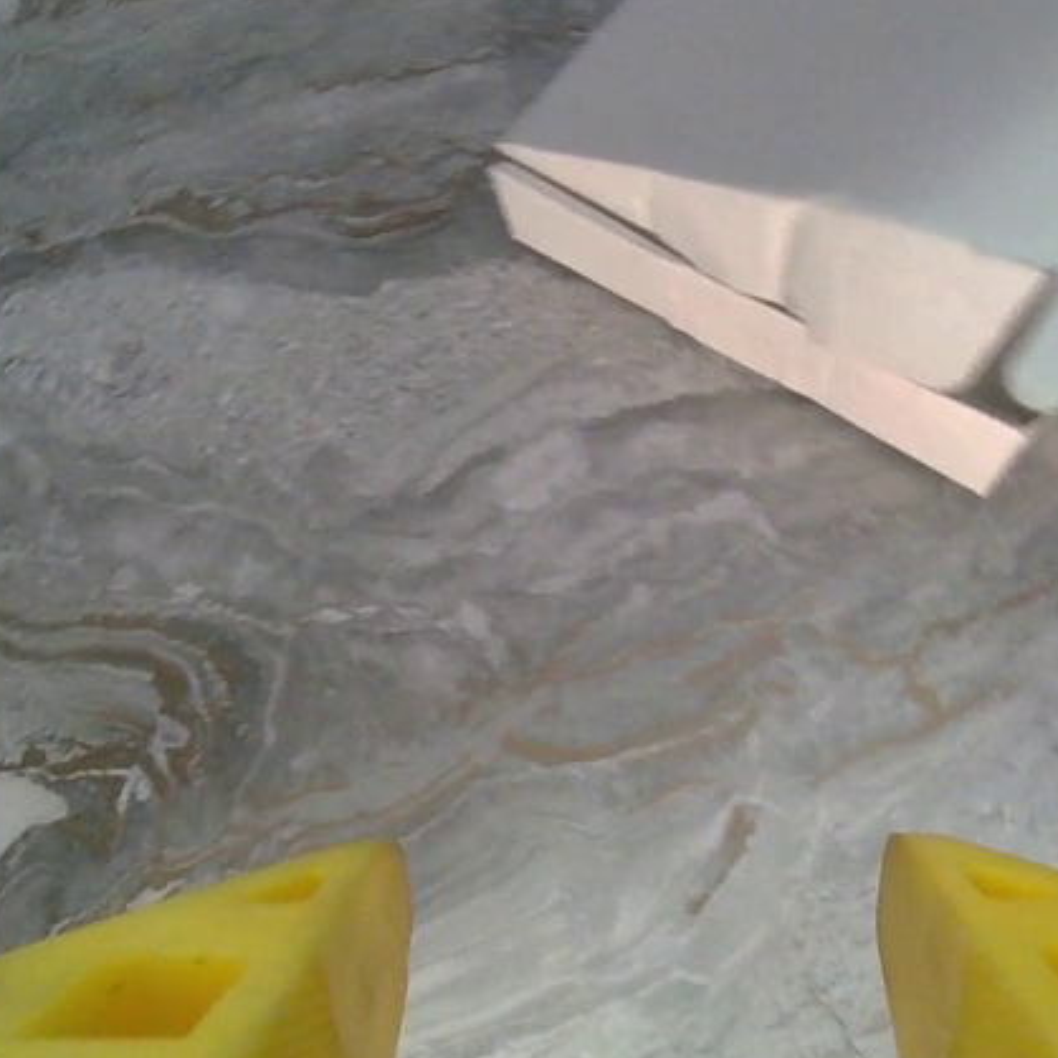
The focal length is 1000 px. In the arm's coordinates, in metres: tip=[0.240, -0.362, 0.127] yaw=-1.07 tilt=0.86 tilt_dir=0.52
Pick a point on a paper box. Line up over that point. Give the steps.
Paper box: at (993, 140)
Where the gripper would land: (652, 925)
Error right in the image ~ 0.061 m
Error up in the image ~ 0.123 m
Image right, in the arm's axes = (cos(yaw), sin(yaw)) = (cos(-1.07), sin(-1.07)) = (0.480, -0.877)
Image up, in the arm's axes = (-sin(yaw), cos(yaw)) = (0.877, 0.480)
Move = error right * image right + error up * image up = 0.061 * (0.480, -0.877) + 0.123 * (0.877, 0.480) = (0.137, 0.006) m
Target = tip + move = (0.240, -0.362) + (0.137, 0.006) = (0.377, -0.356) m
Length of the move = sqrt(0.137**2 + 0.006**2) = 0.137 m
Lined up before moving (within 0.02 m)? 0.137 >= 0.02, so no
